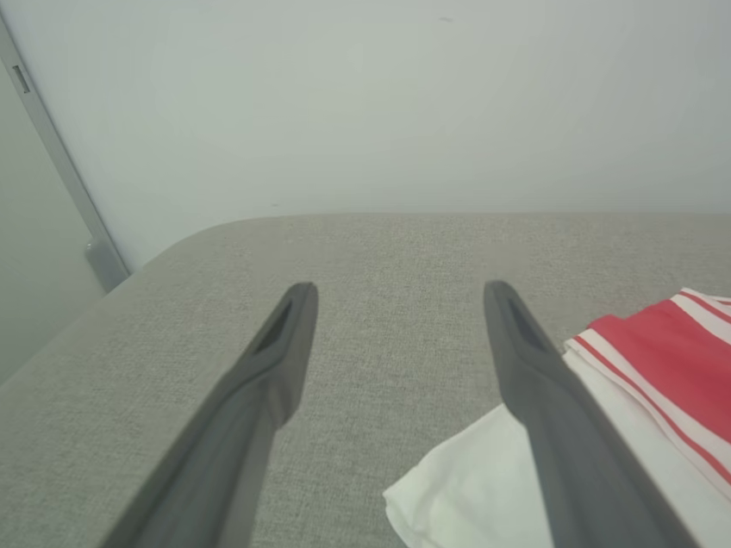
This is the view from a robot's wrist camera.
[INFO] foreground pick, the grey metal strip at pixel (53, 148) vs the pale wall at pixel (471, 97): The pale wall
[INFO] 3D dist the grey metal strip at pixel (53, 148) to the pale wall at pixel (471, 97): 631 mm
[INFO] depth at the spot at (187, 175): 673 mm
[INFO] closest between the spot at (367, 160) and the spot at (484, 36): The spot at (484, 36)
